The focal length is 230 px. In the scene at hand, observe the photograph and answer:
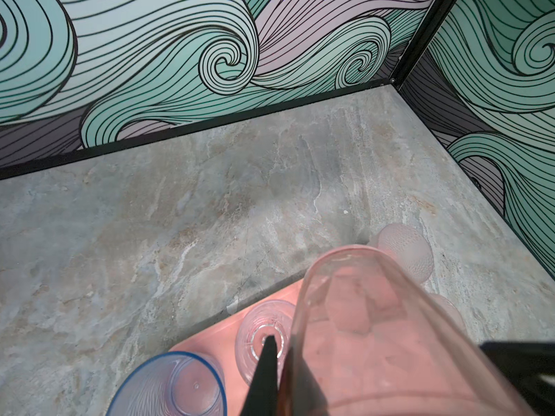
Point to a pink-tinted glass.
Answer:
(367,324)

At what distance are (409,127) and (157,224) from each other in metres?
0.575

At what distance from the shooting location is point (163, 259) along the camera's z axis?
0.350 meters

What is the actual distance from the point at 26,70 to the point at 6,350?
1.090 feet

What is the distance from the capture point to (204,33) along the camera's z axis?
381 mm

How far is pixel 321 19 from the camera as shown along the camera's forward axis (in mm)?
450

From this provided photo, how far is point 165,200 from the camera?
39.0 centimetres

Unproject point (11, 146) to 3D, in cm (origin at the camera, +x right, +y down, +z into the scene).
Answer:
(-41.8, -9.1, 37.5)

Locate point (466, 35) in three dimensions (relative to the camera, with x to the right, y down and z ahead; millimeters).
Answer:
(409, -348, 509)

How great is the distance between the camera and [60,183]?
1.237 feet

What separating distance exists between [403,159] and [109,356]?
0.598m

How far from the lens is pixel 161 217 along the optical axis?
37.6 centimetres

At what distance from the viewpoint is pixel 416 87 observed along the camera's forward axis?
2.098 ft

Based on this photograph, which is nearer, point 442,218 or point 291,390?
point 291,390

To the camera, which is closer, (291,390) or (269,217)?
(291,390)

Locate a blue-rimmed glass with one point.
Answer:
(172, 389)

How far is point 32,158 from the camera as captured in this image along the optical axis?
1.317 feet

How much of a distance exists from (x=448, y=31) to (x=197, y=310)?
0.745 m
